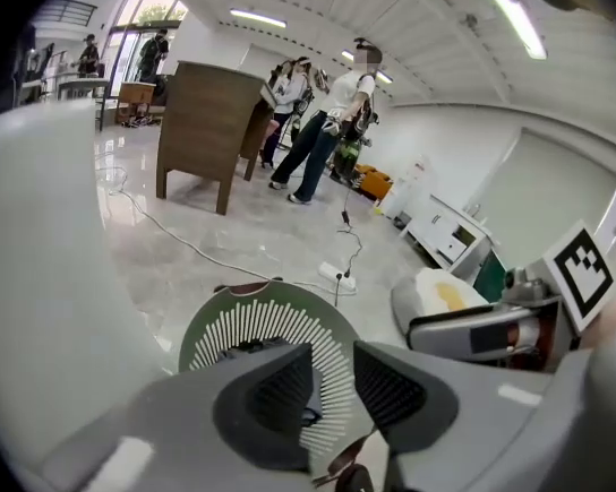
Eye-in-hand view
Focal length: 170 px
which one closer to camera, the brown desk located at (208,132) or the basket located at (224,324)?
The basket.
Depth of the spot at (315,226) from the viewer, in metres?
Approx. 1.340 m.
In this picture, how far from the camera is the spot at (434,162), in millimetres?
Approx. 2435 mm.
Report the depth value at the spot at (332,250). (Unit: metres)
Approx. 1.158 m.
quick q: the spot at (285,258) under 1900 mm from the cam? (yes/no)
Yes.
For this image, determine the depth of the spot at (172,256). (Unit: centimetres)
Approx. 62.7 cm.
